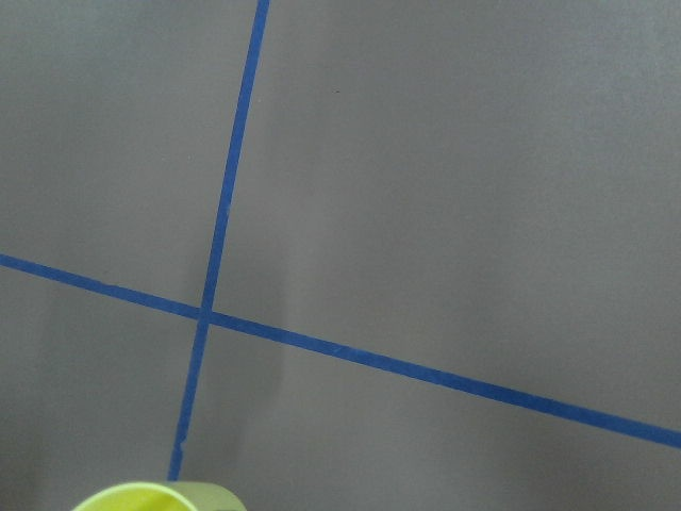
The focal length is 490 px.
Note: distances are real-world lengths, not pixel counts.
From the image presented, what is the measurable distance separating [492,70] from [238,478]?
345 millimetres

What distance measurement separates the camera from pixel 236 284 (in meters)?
0.375

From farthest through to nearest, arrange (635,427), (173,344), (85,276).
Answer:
(85,276) → (173,344) → (635,427)

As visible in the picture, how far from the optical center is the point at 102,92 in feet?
1.362

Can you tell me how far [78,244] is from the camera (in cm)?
41.5

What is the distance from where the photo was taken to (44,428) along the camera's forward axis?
0.418 m

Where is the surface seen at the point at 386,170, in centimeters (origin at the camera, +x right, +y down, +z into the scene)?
(3.3, -5.9, 34.8)

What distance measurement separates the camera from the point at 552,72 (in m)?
0.322

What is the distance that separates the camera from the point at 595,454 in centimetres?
30.7

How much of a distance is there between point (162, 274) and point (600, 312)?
318 millimetres

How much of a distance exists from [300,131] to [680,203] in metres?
0.255

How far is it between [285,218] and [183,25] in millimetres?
183

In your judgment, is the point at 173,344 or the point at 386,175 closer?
the point at 386,175

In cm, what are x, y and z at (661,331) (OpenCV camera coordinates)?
(19.6, 4.8, 30.0)

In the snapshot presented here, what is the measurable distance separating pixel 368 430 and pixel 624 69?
29.1 cm

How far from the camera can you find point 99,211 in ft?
1.347

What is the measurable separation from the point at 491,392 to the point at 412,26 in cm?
25.8

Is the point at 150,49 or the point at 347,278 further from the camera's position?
the point at 150,49

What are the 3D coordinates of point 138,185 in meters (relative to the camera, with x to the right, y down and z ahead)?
(-0.165, -0.056, 0.401)

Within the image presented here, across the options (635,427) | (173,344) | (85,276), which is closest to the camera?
(635,427)

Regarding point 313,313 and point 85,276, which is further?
point 85,276

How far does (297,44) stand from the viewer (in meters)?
0.370

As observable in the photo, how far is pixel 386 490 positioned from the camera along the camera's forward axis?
1.112 feet
